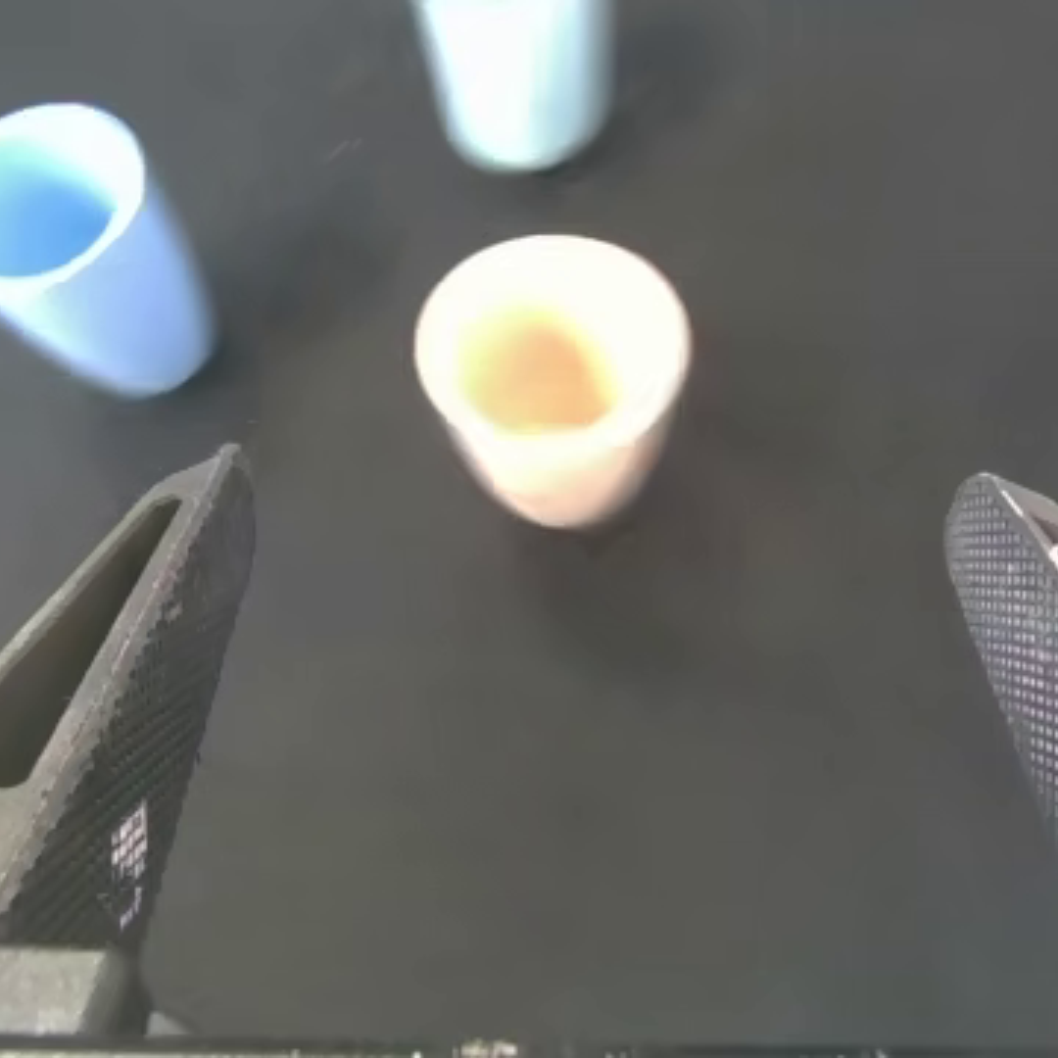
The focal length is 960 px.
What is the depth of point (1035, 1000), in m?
0.323
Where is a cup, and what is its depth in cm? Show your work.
Position in the image: (54, 239)
Edge pixels: (21, 334), (146, 163)
Size in pixels = √((146 − 21)² + (334 − 163)²) = 212 px
Actual size ≈ 7.9 cm
Distance = focal length × actual size / size in pixels = 960 × 7.9 / 212 = 35.8 cm
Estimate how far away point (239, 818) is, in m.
0.364
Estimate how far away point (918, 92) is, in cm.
45.4
